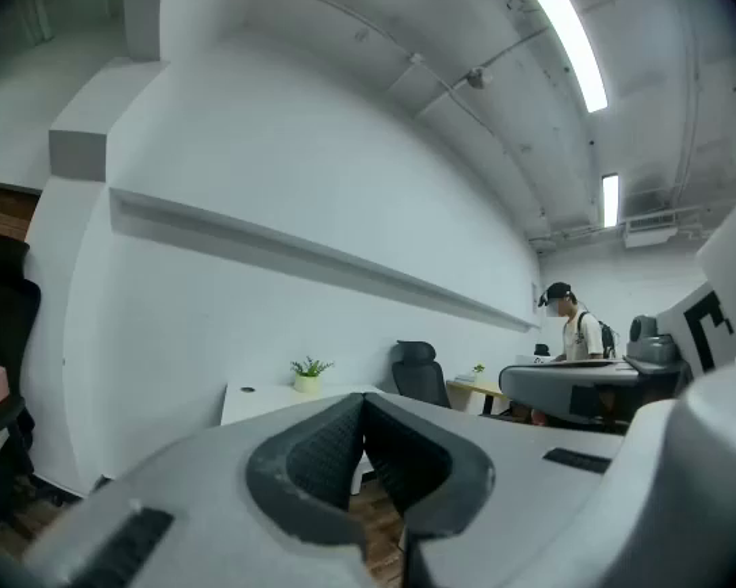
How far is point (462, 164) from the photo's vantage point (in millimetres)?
2143

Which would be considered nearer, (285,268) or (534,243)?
(285,268)

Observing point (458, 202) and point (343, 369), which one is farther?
point (458, 202)

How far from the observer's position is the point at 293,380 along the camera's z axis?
0.99m

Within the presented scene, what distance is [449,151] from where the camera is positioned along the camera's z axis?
2.00 meters

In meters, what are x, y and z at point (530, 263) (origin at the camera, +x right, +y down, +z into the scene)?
(3.192, -0.594, 3.414)

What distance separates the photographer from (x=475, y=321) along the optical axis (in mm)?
2093

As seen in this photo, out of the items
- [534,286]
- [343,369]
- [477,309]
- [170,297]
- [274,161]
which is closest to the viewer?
[170,297]

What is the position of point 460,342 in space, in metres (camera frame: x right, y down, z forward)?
(0.900, 0.470, 1.883)

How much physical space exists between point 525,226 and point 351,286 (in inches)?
154.67

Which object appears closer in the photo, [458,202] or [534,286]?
[458,202]

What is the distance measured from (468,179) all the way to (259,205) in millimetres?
2370

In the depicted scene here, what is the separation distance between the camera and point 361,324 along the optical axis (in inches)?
49.98

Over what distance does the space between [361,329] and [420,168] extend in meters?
1.45

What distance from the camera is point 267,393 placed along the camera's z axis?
81.2 cm

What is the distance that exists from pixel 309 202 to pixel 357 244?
1.109ft

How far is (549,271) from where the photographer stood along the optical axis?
149.42 inches

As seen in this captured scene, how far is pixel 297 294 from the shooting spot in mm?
1062

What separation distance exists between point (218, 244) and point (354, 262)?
73.7 centimetres

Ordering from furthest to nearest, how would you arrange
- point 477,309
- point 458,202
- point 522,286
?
point 522,286 > point 477,309 > point 458,202

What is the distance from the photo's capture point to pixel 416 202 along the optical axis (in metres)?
1.47

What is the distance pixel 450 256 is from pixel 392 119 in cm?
133.2

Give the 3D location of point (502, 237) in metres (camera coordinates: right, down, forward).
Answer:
(1.864, -0.777, 2.514)
